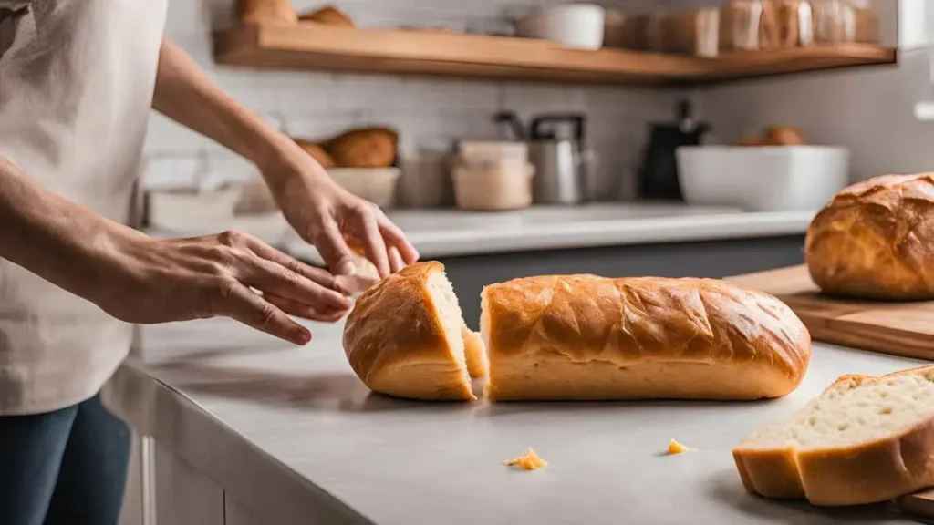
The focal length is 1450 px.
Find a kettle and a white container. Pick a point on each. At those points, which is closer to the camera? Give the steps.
Kettle: at (665, 154), depth: about 282.3 cm
White container: at (762, 176), depth: about 237.4 cm
Comparison: 237.4 < 282.3
Answer: white container
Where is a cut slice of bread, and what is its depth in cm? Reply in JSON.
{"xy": [410, 336], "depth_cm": 92.1}
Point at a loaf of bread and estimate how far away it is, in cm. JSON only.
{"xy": [639, 340], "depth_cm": 90.7}
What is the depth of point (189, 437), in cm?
91.1
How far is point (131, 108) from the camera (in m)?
1.141
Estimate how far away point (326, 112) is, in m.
2.474
